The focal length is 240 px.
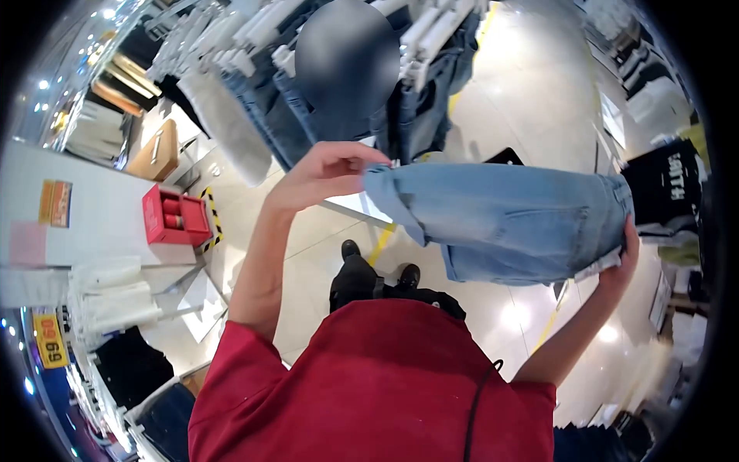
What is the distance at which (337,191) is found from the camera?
0.798 feet

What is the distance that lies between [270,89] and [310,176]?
24.4 cm

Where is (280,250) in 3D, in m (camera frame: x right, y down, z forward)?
(-0.122, 0.026, 0.309)

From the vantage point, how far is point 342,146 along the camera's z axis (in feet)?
0.799

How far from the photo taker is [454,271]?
55.6 centimetres

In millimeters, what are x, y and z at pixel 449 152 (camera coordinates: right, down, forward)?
(529, -517, 1445)

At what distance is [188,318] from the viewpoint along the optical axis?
1586 mm

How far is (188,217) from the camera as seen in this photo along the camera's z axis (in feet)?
4.638

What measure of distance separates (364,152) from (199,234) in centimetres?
184.7

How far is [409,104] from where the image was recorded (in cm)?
27.2

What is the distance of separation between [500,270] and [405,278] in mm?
1005

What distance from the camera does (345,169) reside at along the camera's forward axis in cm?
28.3

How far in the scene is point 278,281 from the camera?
325mm

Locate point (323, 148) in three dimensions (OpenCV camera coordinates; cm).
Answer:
(-4.9, -9.0, 24.3)

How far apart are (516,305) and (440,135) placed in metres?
1.355

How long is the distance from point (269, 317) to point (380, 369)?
0.571 ft

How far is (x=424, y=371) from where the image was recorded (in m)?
0.269
